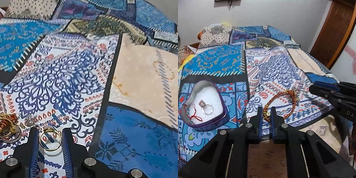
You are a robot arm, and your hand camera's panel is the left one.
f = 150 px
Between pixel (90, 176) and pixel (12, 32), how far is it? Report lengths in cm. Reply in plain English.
The distance of pixel (12, 32) from pixel (90, 176) is about 36.9 cm.
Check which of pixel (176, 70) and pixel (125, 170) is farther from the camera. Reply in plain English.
Of pixel (176, 70) and pixel (125, 170), the more remote from the camera is pixel (176, 70).
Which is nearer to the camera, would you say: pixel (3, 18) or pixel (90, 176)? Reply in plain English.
In this photo, of pixel (3, 18) and pixel (90, 176), the one closer to the camera is pixel (90, 176).
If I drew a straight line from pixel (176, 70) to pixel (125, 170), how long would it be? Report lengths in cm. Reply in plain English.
The distance from pixel (176, 70) to pixel (125, 170) is 26.2 cm.
